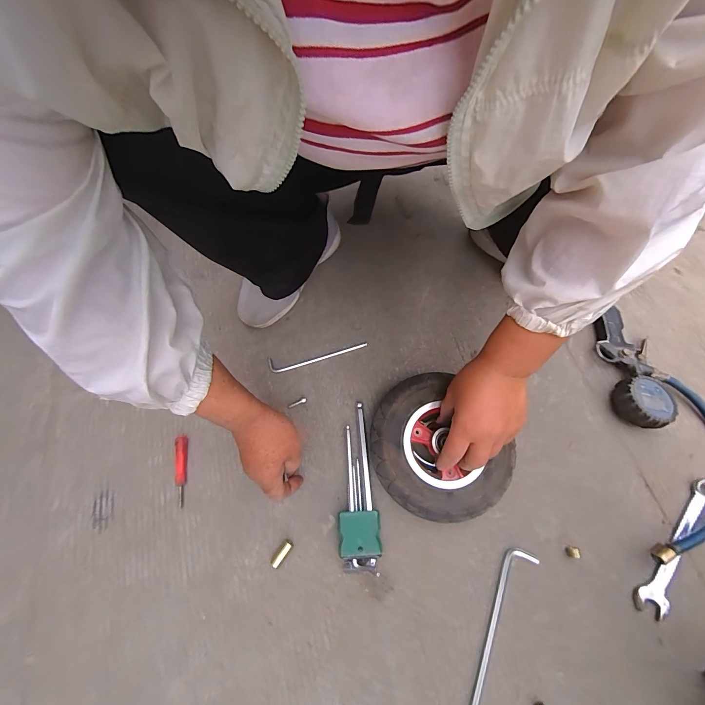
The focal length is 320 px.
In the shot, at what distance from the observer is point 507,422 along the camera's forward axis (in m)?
0.342

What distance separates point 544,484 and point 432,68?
1.542 feet

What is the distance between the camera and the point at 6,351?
532 mm

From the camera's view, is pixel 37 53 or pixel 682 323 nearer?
pixel 37 53

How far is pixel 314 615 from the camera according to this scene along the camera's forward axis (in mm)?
387

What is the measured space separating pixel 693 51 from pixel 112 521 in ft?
2.215

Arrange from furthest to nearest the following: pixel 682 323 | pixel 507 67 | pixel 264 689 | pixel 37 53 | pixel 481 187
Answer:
pixel 682 323 → pixel 264 689 → pixel 481 187 → pixel 507 67 → pixel 37 53

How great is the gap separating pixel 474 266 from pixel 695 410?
378mm

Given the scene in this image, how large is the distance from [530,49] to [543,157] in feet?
0.184

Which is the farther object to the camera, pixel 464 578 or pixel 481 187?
pixel 464 578

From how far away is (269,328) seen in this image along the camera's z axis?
1.773 ft

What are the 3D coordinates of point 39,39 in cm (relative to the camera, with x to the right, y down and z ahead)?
(-10.3, -10.3, 10.7)

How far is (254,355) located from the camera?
51.6cm

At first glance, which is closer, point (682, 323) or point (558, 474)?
point (558, 474)

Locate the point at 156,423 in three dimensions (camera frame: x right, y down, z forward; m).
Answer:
(-0.292, 0.106, 0.482)

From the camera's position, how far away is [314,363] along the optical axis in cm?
51.1

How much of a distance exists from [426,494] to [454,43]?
40.1 centimetres

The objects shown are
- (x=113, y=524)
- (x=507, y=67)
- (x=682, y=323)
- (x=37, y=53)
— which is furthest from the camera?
(x=682, y=323)

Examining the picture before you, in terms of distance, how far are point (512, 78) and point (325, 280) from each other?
0.438 metres

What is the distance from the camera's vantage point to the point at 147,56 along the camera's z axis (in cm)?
13.0

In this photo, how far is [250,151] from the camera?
0.579 feet

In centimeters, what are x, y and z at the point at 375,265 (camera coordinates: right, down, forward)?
(4.1, -15.6, 58.0)

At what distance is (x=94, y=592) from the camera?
1.317 ft
